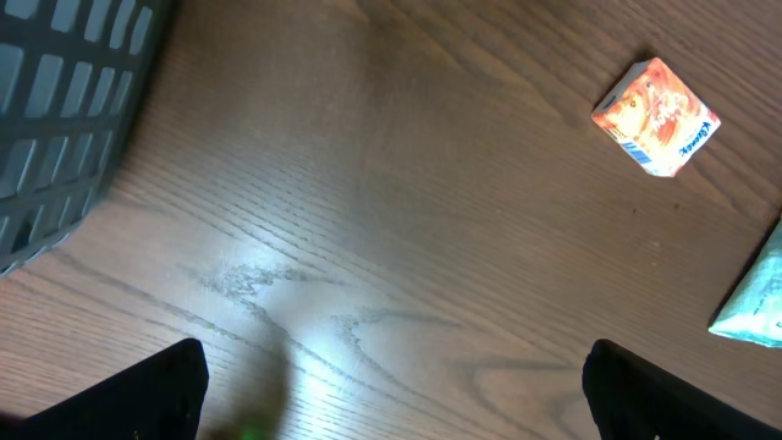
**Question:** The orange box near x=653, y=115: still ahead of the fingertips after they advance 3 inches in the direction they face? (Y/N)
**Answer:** Y.

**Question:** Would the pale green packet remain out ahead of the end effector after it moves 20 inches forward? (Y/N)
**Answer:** N.

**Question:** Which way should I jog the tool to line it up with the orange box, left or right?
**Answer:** Right.

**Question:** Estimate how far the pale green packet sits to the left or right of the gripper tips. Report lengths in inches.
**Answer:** Right by 12.8 inches.

